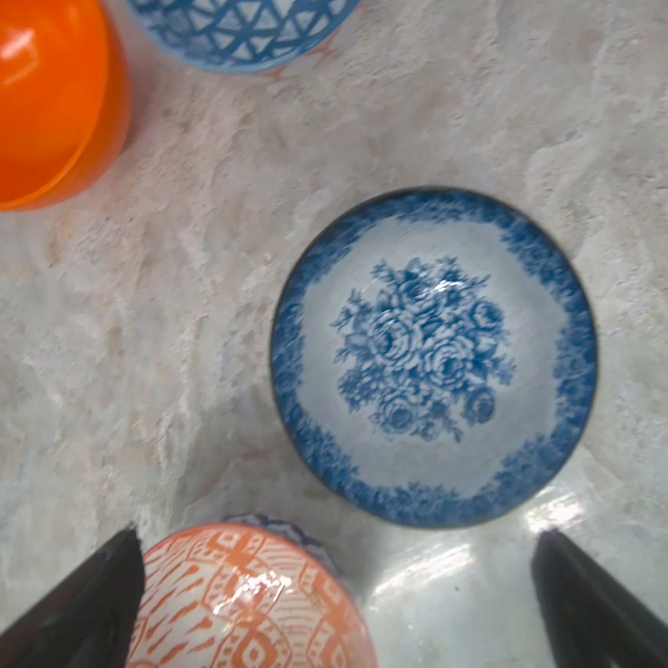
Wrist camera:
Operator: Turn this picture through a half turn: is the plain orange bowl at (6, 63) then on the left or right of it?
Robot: right
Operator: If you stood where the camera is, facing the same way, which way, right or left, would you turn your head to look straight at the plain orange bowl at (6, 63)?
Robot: left
